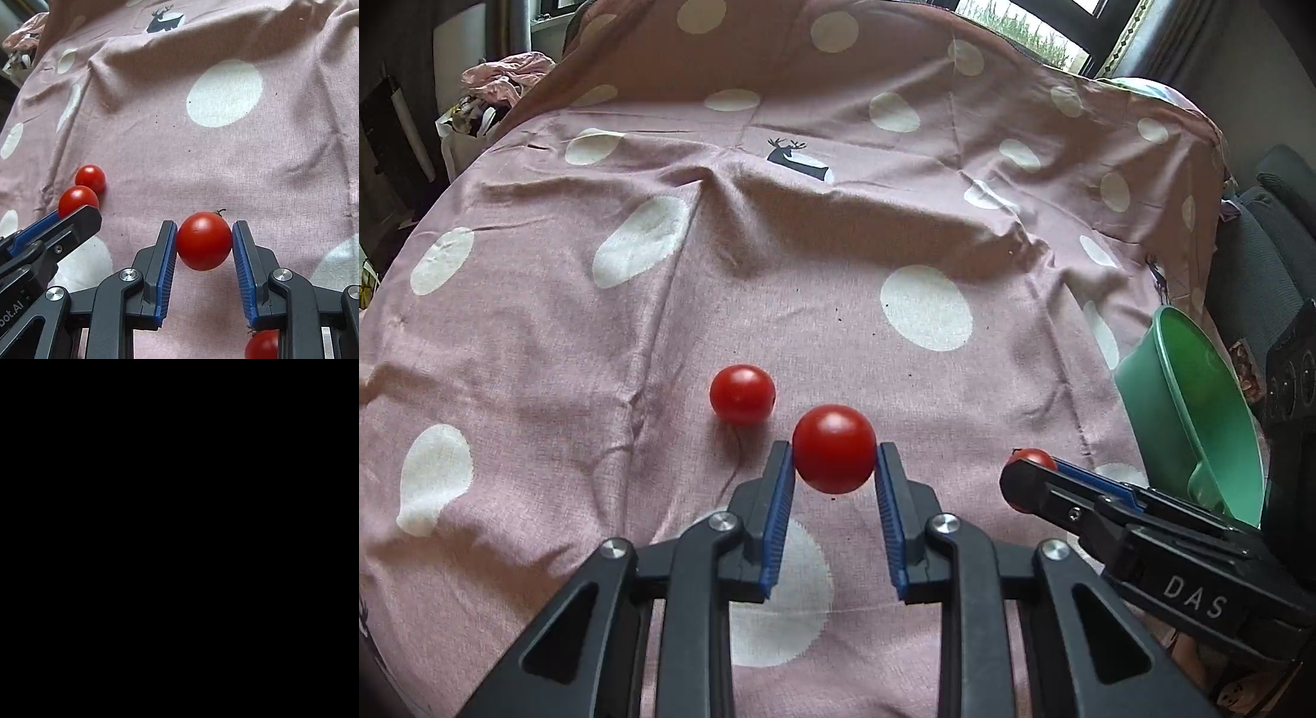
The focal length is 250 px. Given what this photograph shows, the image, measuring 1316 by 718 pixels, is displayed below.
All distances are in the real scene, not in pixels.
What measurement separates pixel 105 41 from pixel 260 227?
32.1 cm

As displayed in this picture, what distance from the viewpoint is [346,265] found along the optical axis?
3.96 inches

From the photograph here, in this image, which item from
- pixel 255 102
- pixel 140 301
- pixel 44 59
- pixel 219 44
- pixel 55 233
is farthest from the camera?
pixel 44 59

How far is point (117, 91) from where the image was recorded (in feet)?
0.836

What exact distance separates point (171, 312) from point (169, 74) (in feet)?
0.690

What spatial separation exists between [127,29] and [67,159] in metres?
0.241

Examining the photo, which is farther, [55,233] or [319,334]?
[55,233]

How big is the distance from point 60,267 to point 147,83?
7.90 inches

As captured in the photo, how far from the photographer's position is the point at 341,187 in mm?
119

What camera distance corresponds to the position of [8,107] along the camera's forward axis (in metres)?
1.518

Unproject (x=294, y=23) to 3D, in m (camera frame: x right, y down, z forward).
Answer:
(0.096, -0.133, 0.168)

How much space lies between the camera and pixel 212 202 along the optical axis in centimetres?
16.7

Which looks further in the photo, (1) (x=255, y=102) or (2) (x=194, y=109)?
(2) (x=194, y=109)

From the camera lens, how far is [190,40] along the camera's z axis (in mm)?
216

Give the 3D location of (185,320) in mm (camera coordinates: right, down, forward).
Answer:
(2, 90, 141)

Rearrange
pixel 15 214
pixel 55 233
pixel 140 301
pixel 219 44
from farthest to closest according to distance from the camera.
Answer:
pixel 15 214 > pixel 219 44 > pixel 55 233 > pixel 140 301

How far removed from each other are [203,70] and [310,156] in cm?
13.5

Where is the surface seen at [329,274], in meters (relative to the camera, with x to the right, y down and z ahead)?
(0.076, 0.051, 0.106)

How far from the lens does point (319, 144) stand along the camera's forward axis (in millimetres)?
135

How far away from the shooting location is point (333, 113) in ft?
0.423

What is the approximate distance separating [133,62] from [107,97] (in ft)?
0.156

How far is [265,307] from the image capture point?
7.0 centimetres

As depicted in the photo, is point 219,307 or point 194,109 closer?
point 219,307
